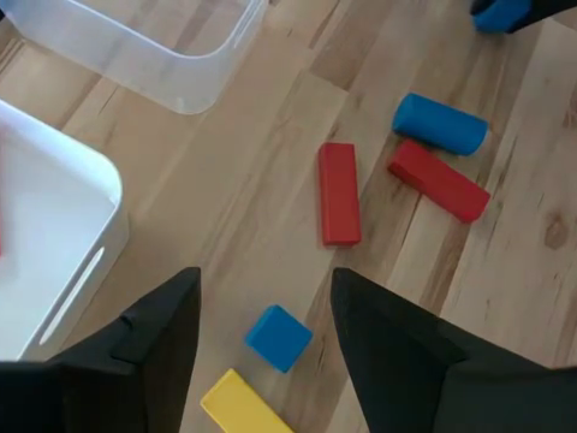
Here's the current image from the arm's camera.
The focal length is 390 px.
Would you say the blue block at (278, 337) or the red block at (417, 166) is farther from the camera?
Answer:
The red block is more distant.
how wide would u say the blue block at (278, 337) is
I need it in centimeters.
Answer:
3.2 cm
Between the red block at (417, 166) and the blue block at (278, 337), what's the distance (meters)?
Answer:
They're about 0.170 m apart.
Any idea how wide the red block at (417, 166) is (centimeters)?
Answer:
About 2.7 cm across.
